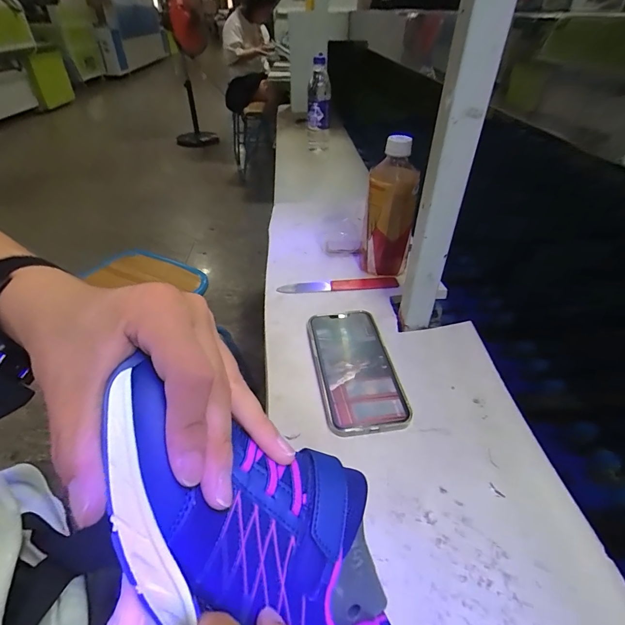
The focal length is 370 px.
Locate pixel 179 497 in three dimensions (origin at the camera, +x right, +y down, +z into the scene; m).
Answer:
(-0.059, 0.082, 0.165)

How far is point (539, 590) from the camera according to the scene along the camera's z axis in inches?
10.06

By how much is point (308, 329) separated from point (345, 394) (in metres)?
0.107

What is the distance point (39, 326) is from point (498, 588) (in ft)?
1.090

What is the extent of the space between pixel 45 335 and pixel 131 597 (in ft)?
0.416

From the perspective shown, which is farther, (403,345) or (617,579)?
(403,345)

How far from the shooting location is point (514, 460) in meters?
0.331

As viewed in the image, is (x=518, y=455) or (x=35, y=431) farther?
(x=35, y=431)

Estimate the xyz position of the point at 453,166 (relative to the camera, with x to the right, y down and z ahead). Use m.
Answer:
(0.128, -0.132, 0.336)

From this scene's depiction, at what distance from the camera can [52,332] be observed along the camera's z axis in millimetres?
183

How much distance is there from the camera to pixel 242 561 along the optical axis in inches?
6.94

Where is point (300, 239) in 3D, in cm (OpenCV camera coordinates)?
(-2.1, -12.3, 62.1)

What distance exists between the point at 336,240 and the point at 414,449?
349 millimetres

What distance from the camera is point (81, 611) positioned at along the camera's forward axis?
30.0 centimetres

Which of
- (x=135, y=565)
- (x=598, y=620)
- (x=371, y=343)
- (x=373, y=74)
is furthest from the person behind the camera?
(x=373, y=74)

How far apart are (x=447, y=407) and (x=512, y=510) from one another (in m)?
0.102

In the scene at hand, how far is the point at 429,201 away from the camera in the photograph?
358mm

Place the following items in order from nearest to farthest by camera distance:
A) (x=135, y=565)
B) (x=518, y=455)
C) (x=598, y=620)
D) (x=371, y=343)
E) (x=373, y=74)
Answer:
(x=135, y=565)
(x=598, y=620)
(x=518, y=455)
(x=371, y=343)
(x=373, y=74)

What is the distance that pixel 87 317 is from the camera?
0.180 metres

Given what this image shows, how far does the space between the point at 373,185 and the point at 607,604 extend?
438mm

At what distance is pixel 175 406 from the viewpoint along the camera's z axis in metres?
0.163

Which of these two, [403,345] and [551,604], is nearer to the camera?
[551,604]

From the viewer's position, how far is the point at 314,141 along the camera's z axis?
104.9 centimetres
